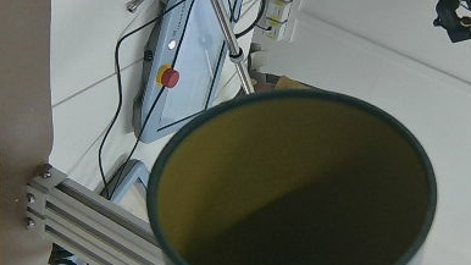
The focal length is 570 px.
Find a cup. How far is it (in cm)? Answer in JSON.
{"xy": [292, 200], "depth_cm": 20.1}
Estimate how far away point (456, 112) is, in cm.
242.2
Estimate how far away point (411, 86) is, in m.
2.465
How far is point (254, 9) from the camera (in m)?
1.170
